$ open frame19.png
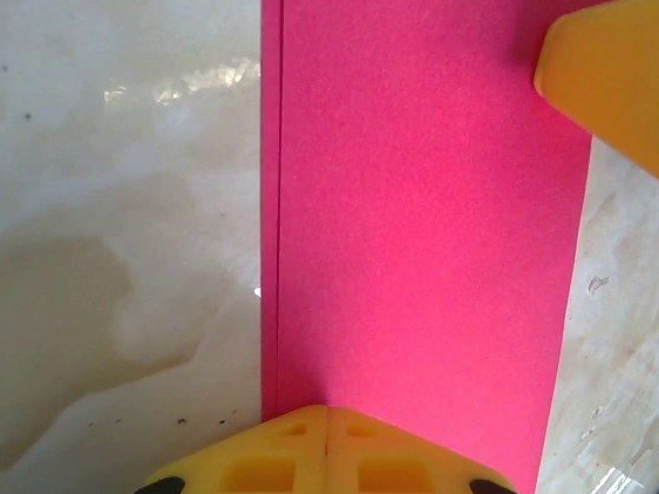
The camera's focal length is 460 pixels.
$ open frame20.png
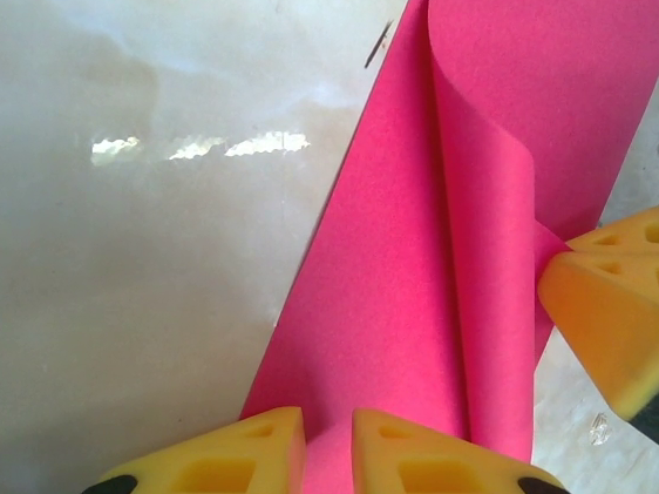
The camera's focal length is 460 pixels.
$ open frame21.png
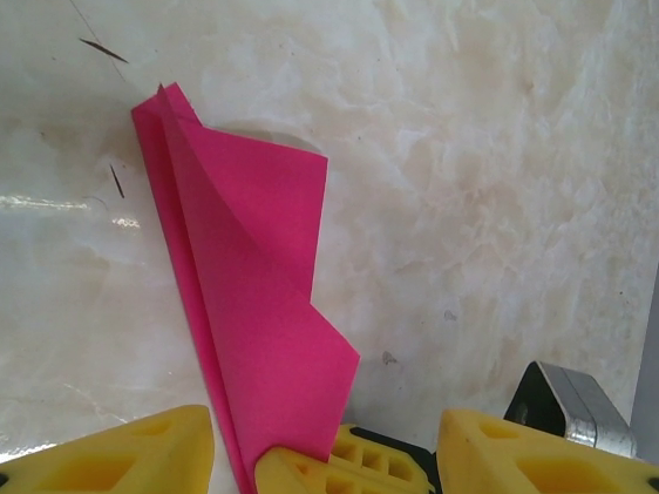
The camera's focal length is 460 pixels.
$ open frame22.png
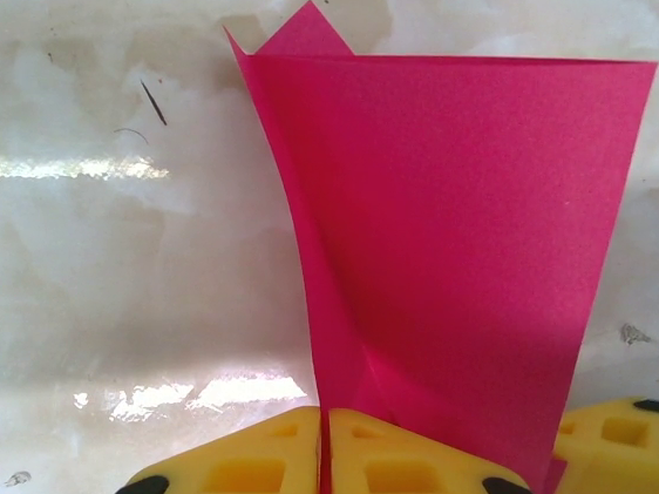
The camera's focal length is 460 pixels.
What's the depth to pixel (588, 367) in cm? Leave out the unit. 14.3
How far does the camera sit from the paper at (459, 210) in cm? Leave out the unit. 9.2
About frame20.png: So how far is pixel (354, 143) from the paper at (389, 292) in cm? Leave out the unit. 3.3
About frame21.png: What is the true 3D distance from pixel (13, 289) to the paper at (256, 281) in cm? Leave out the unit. 6.7
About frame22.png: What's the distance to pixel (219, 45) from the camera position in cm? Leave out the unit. 10.2
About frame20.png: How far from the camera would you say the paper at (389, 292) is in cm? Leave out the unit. 10.0
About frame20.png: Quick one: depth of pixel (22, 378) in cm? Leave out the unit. 6.2
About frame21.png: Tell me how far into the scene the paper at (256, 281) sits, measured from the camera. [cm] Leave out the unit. 14.6
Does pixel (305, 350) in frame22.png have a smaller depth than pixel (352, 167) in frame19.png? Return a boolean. False
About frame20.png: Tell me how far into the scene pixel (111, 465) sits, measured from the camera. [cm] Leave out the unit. 7.1
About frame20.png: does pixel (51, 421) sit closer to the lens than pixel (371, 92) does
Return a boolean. True
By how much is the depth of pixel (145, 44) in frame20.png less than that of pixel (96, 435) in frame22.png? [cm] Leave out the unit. 5.0
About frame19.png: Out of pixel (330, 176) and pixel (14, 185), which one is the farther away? pixel (330, 176)
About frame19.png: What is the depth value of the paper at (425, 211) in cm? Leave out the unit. 9.1
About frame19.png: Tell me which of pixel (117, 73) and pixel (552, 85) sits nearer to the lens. pixel (117, 73)
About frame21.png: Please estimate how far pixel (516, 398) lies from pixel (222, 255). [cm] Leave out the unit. 12.3
